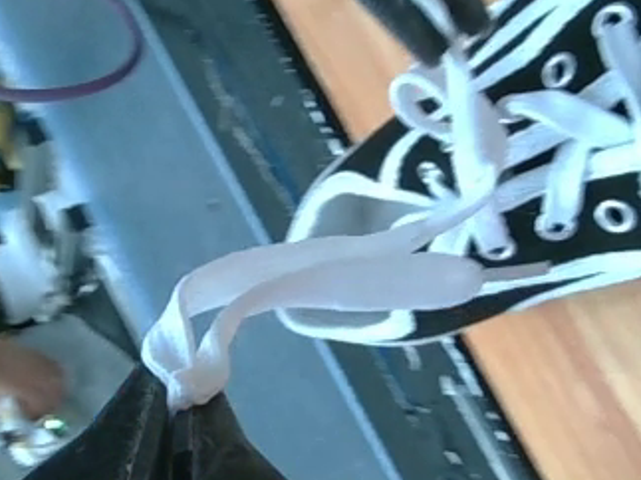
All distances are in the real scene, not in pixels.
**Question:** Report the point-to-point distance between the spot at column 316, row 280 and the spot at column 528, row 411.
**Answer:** 239 mm

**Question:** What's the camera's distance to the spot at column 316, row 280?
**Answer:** 155 mm

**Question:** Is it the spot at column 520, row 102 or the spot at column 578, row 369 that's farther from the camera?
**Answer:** The spot at column 578, row 369

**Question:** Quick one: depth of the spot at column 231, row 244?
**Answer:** 572 mm

